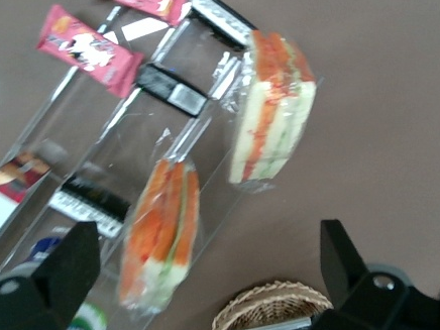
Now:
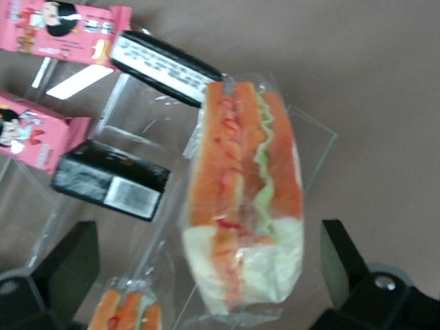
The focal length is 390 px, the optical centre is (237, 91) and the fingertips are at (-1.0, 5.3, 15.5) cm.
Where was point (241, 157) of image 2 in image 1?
[278, 63]
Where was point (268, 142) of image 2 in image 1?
[293, 58]
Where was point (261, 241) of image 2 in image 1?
[292, 95]
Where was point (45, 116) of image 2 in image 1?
[117, 46]
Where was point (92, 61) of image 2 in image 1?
[156, 12]
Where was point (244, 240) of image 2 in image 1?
[283, 94]
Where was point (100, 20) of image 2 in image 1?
out of view
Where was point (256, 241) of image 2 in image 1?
[290, 95]
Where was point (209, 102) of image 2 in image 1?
[255, 38]
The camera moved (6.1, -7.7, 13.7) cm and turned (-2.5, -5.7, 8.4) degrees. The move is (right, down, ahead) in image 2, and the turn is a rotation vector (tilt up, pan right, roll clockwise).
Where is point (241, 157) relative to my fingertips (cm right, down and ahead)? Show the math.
Same point in image 1: (278, 63)
Lens distortion: small
Without the rotation = (278, 63) rotated by (2.5, 5.7, -8.4) degrees = (312, 37)
Shift in y = 37 − 157 = -120 px
Pixels from centre = 37 − 91 = -54 px
Depth = (focal length × move down − pixels from centre × move ahead) / shift = (390 × (-7.7) − (-54) × 13.7) / (-120) = (-3003 − (-739.8)) / (-120) = -2263.2 / (-120) = 18.9 cm
Right of the camera = (x − centre x) × depth / focal length = (241 − 237) × 18.9 / 390 = 0.2 cm
Down from the camera = (y − centre y) × depth / focal length = (157 − 91) × 18.9 / 390 = 3.2 cm
From the fingertips = (right, down, depth) − fingertips = (0.2, 3.2, 18.9) − (-1.0, 5.3, 15.5) = (1.2, -2.1, 3.4) cm
Between the fingers? no
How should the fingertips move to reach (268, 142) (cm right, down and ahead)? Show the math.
Same point in image 1: (293, 58)
Lens distortion: small
Without the rotation = (293, 58) rotated by (2.5, 5.7, -8.4) degrees = (327, 29)
Shift in y = 29 − 142 = -113 px
Pixels from centre = 29 − 91 = -62 px
Depth = (focal length × move down − pixels from centre × move ahead) / shift = (390 × (-7.7) − (-62) × 13.7) / (-113) = (-3003 − (-849.4)) / (-113) = -2153.6 / (-113) = 19.1 cm
Right of the camera = (x − centre x) × depth / focal length = (268 − 237) × 19.1 / 390 = 1.5 cm
Down from the camera = (y − centre y) × depth / focal length = (142 − 91) × 19.1 / 390 = 2.5 cm
From the fingertips = (right, down, depth) − fingertips = (1.5, 2.5, 19.1) − (-1.0, 5.3, 15.5) = (2.5, -2.8, 3.6) cm
Between the fingers? no
